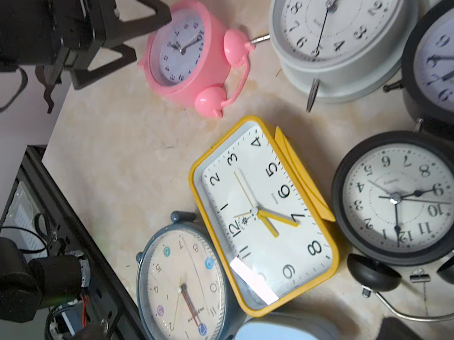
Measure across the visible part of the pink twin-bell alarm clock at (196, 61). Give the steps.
Real size: about 9.4 cm
Opposite edges: (170, 99), (223, 24)
Apparent size = sqrt((223 - 170)^2 + (99 - 24)^2) = 92 px
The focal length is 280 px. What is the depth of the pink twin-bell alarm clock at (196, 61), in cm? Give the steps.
Depth = focal length * real size / apparent size = 280 * 9.4 / 92 = 28.6 cm
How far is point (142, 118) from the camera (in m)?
0.401
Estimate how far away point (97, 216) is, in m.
0.430
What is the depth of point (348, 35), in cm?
21.6
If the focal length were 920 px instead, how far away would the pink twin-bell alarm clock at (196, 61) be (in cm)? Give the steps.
Depth = focal length * real size / apparent size = 920 * 9.4 / 92 = 94.0 cm
